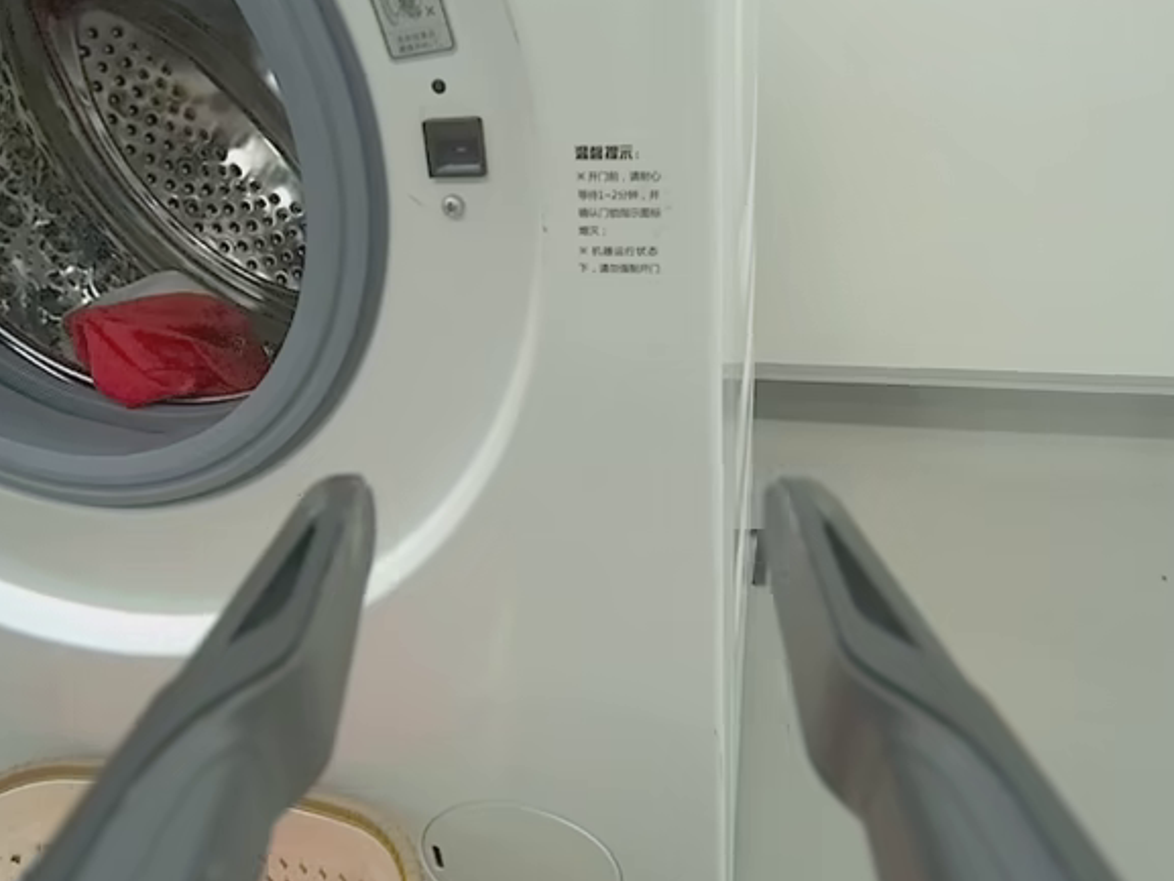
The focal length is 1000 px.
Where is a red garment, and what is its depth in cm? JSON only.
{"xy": [171, 346], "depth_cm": 49.8}
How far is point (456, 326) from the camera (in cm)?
36.3
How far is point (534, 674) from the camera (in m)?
0.42
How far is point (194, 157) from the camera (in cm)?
71.5
